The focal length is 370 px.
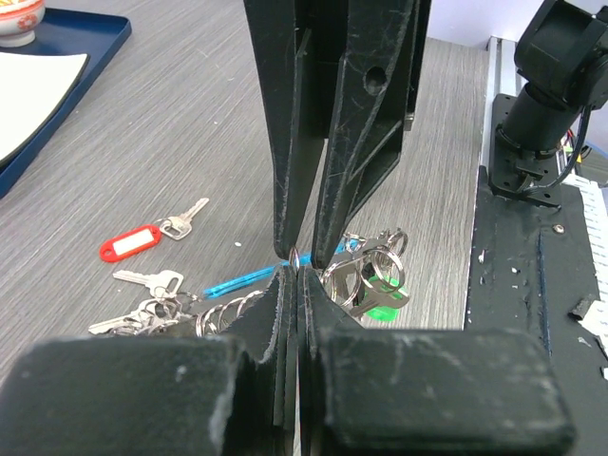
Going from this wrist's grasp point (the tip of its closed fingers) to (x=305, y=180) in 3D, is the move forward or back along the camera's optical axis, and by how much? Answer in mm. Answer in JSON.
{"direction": "forward", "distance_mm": 27}

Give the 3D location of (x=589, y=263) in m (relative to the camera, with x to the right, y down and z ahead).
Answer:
(0.254, 0.030, 0.329)

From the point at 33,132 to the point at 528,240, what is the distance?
0.479 m

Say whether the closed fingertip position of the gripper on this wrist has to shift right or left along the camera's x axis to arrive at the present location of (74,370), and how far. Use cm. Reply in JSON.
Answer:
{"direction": "left", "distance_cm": 1.7}

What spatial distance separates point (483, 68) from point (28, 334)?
2.081 feet

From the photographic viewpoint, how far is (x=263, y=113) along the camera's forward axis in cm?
43.4

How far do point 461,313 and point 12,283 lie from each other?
1.110ft

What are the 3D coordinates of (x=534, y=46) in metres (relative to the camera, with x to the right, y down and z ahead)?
(0.212, -0.170, 0.341)

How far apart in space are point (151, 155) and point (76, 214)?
93 mm

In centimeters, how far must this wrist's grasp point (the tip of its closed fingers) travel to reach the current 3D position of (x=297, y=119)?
6.4

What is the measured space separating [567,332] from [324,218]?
247 mm

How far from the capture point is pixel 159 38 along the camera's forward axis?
1.741ft

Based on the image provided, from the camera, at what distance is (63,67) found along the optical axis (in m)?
0.424

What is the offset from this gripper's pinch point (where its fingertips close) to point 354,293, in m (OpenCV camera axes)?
(0.031, 0.016, 0.056)

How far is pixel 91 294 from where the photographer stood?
0.272m

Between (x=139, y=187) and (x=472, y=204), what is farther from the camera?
(x=472, y=204)

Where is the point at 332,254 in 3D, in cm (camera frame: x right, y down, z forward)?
(1.2, 1.1, 16.5)

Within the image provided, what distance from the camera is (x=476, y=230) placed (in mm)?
346

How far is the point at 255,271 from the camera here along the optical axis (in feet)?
0.972

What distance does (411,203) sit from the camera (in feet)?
1.183

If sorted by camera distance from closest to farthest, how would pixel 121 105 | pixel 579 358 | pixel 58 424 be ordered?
pixel 58 424 < pixel 579 358 < pixel 121 105

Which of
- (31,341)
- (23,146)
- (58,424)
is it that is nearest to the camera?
(58,424)

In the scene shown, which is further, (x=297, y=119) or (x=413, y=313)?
(x=413, y=313)

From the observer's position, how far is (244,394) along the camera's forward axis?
1.63 inches

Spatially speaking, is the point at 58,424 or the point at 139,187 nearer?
the point at 58,424

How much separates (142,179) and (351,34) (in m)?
0.278

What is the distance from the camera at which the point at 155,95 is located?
1.445 ft
